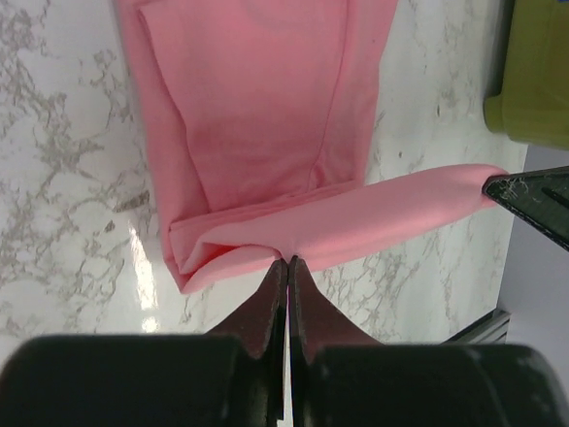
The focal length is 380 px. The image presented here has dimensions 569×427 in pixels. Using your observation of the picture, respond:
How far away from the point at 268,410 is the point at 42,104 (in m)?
0.223

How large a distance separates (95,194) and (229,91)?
11.7cm

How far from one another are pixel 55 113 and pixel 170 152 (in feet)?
0.231

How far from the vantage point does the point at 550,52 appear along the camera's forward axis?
1.387 ft

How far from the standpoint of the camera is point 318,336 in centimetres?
7.6

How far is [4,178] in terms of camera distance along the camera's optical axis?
0.694ft

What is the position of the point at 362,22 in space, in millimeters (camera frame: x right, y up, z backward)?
(70, 171, -340)

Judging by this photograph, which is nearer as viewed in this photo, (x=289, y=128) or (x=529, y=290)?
(x=289, y=128)

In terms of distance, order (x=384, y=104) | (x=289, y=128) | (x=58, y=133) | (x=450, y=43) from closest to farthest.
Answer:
(x=58, y=133) → (x=289, y=128) → (x=384, y=104) → (x=450, y=43)

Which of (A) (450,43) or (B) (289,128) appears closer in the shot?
(B) (289,128)

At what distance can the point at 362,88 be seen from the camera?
1.180 feet

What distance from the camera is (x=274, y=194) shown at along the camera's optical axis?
12.32 inches

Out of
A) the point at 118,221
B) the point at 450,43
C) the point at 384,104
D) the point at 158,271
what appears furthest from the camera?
the point at 450,43

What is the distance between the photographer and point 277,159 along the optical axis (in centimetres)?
31.4

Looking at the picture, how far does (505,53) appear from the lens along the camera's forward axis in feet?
1.647

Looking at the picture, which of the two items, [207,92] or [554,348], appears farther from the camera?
[554,348]

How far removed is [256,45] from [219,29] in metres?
0.031

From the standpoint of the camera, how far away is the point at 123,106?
0.239m

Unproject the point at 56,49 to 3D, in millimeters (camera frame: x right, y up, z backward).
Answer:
(-126, 91, -212)

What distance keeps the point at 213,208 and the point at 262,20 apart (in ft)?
0.471

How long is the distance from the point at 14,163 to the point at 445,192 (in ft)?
0.796

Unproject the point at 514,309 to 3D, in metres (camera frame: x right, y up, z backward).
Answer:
(0.462, -0.192, -0.748)

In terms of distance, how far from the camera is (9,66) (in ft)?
0.662
